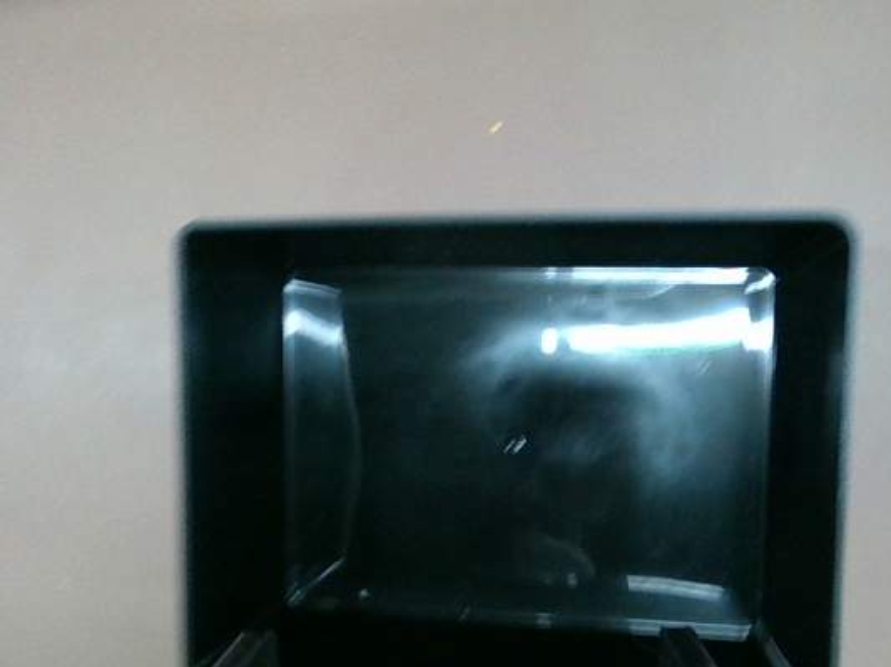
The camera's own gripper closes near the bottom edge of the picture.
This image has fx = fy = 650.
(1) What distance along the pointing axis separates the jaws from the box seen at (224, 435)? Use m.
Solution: 0.210 metres
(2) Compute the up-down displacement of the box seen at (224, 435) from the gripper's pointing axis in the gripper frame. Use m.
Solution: Up 0.018 metres
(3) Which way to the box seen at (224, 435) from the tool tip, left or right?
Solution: Left
